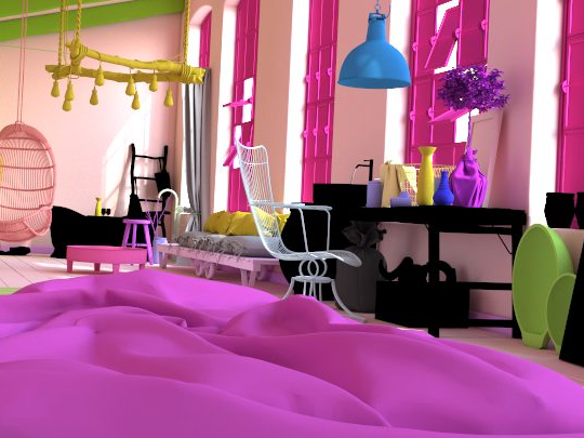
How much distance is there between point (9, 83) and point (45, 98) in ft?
1.91

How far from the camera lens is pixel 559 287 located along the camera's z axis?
555 centimetres

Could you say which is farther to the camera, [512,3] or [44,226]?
[44,226]

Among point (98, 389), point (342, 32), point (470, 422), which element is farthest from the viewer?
point (342, 32)

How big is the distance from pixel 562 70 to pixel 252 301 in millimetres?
3856

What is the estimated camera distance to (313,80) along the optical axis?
10290 mm

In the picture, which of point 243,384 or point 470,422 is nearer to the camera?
point 243,384

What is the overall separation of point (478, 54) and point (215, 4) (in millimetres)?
6526

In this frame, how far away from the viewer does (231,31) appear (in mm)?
12817

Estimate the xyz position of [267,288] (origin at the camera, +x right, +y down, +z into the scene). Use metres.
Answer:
(-0.24, 0.68, 9.50)

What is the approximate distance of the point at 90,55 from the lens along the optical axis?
9469mm

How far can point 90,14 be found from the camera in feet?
46.4

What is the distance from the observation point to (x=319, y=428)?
5.29ft

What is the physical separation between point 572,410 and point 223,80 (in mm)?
11107

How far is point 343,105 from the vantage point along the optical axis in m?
9.00

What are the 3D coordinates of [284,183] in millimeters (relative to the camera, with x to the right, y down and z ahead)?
(-80, -385, 10352)

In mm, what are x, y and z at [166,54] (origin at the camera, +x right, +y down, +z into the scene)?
(-1960, -2559, 14777)

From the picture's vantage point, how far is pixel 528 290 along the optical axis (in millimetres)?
5993

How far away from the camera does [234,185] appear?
12.7 meters

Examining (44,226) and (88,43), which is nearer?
(44,226)

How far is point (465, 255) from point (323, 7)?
412cm

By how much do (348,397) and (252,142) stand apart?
10389mm

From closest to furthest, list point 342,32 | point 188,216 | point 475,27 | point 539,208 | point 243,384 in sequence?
point 243,384
point 539,208
point 475,27
point 342,32
point 188,216
